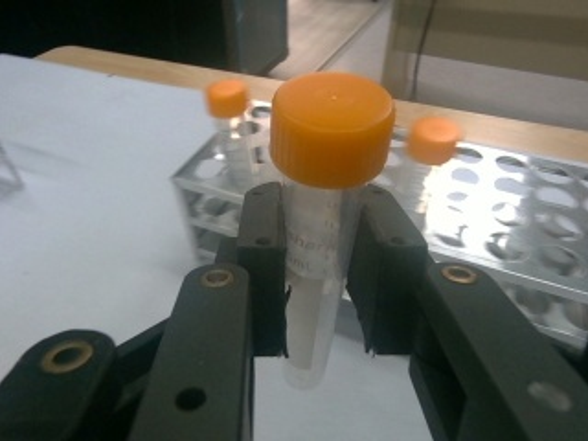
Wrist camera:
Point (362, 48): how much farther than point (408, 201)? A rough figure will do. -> 85 inches.
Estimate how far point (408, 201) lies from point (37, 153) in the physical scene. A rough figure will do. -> 14 inches.
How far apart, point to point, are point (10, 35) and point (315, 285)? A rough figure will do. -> 53 inches.
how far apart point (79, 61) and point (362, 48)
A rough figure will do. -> 82 inches.
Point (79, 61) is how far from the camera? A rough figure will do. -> 23 inches.
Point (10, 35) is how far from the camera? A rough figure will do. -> 42 inches.
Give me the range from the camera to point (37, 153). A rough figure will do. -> 15 inches.
